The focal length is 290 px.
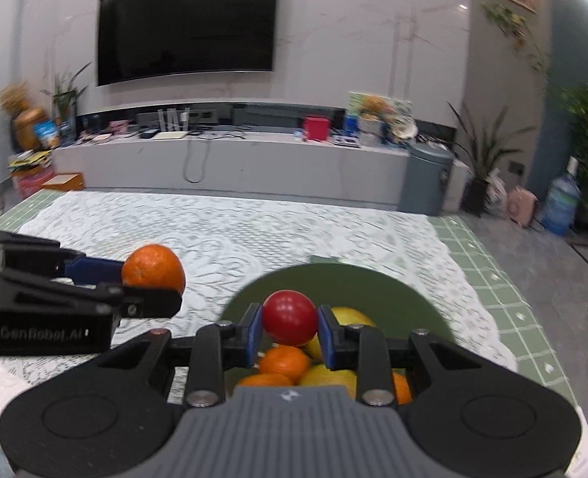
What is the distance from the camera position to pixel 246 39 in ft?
4.639

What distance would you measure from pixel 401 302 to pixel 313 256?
0.199 m

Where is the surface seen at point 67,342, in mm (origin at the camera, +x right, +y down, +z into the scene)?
(-83, 38, 82)

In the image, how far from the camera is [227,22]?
4.443 ft

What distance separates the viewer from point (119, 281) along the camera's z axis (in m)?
0.178

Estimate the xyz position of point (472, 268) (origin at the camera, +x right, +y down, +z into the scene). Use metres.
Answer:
(0.308, 0.050, 0.453)

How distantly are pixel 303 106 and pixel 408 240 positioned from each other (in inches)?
58.19

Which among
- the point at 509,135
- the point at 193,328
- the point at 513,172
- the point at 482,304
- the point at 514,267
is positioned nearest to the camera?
the point at 193,328

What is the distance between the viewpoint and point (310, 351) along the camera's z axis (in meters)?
0.267

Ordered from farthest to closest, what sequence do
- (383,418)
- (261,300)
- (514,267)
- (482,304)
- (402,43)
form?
(402,43) > (514,267) > (482,304) > (261,300) > (383,418)

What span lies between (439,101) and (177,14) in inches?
67.27

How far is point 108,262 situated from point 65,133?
7.446 ft

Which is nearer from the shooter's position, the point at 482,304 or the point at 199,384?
the point at 199,384

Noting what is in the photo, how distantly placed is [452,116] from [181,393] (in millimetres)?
2046

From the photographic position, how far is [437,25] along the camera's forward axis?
53.32 inches

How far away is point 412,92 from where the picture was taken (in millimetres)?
1603

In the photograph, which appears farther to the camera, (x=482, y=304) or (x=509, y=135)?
(x=509, y=135)

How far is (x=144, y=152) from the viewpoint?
5.245ft

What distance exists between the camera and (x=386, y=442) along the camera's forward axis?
0.137 ft

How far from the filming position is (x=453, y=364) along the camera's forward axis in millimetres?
73

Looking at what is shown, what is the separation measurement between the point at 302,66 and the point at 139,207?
143.1 centimetres

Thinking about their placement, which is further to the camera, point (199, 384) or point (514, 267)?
point (514, 267)

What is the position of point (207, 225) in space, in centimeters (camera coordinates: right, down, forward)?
(-15.5, -2.5, 52.2)
